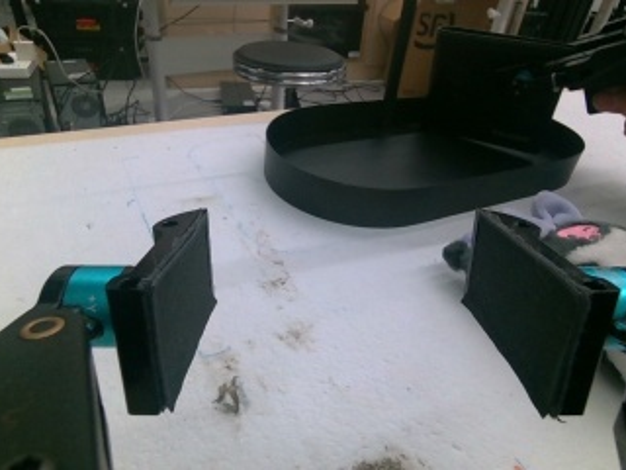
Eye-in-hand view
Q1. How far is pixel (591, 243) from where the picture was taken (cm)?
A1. 19.6 cm

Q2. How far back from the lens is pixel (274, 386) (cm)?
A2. 18.1 cm

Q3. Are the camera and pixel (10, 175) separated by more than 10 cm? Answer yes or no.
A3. Yes

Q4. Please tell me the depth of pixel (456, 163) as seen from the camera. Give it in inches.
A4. 15.2 in

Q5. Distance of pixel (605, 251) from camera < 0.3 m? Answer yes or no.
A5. Yes

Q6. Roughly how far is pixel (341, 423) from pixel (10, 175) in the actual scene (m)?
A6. 0.290 m

